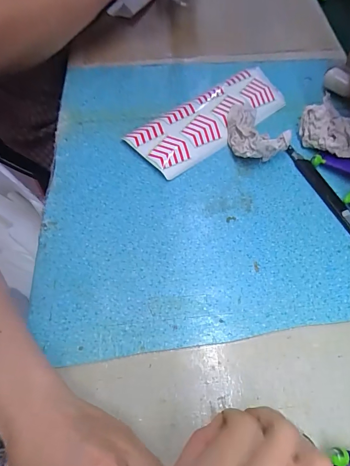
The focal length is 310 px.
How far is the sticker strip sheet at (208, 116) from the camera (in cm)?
41.5
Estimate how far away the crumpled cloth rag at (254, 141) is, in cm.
39.8
